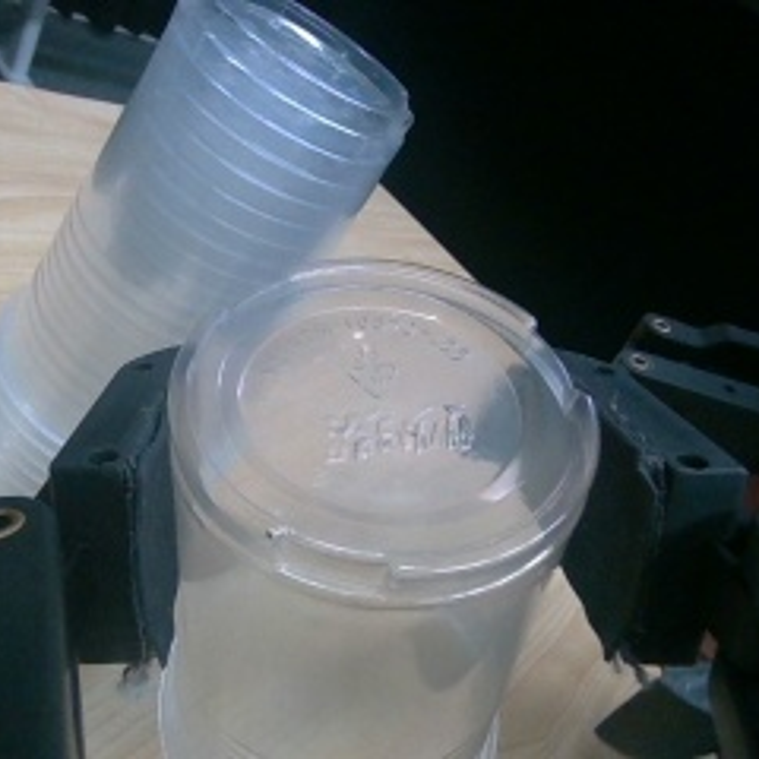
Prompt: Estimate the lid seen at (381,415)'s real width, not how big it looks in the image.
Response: 5.2 cm.

